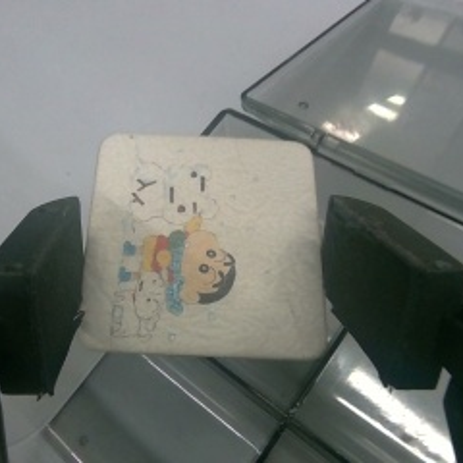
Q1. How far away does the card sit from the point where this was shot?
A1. I'd say 87 mm.

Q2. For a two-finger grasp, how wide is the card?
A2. Somewhere near 50 mm.

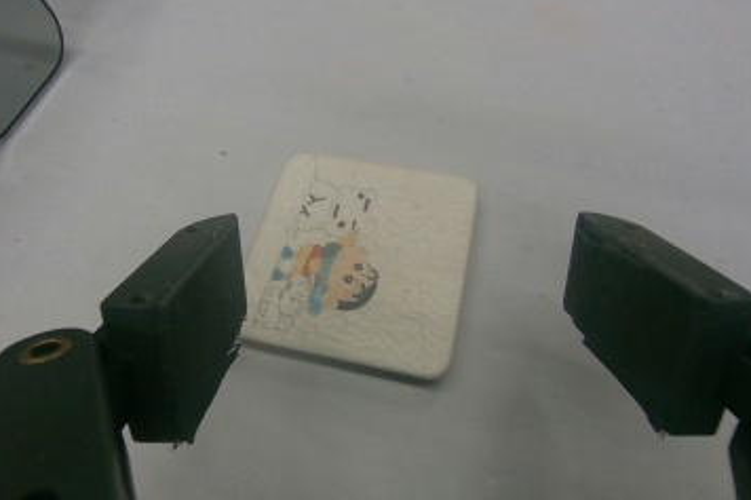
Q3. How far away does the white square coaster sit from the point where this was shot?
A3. I'd say 120 mm.

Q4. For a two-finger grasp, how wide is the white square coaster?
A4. Somewhere near 56 mm.

